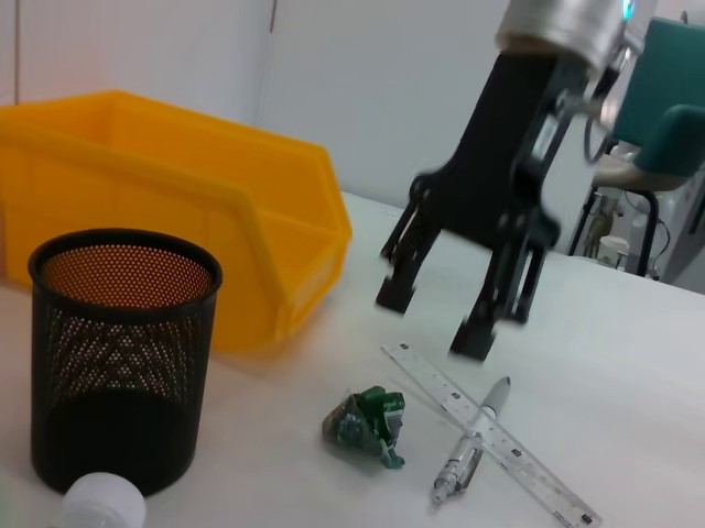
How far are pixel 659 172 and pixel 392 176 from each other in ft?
2.373

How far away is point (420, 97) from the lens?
77.4 centimetres

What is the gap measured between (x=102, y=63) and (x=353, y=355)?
0.296 meters

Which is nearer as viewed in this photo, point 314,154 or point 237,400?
point 237,400

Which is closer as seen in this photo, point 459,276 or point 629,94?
point 459,276

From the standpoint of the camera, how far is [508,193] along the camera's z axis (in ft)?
1.104

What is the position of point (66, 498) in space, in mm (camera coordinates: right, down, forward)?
(-106, 89, 259)

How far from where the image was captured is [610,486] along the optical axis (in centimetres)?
39.5

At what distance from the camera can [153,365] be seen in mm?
290

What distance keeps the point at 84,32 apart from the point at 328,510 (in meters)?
0.377

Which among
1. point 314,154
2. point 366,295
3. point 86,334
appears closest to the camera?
point 86,334

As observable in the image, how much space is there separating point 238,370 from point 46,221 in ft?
0.518

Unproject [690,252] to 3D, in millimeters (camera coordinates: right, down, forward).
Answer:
(977, -41, 1916)

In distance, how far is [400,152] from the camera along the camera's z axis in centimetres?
80.3

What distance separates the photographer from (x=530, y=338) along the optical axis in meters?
0.554

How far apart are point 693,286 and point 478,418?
70.02 inches

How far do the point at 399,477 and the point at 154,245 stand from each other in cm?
18.0

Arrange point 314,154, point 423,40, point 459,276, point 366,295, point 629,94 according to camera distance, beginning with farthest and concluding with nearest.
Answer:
1. point 629,94
2. point 423,40
3. point 459,276
4. point 366,295
5. point 314,154

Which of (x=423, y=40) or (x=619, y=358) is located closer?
(x=619, y=358)

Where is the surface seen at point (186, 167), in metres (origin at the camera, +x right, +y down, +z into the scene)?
(-0.125, -0.079, 0.532)

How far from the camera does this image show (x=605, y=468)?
1.349ft

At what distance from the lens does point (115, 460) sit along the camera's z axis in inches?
11.92

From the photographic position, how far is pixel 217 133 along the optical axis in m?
0.514
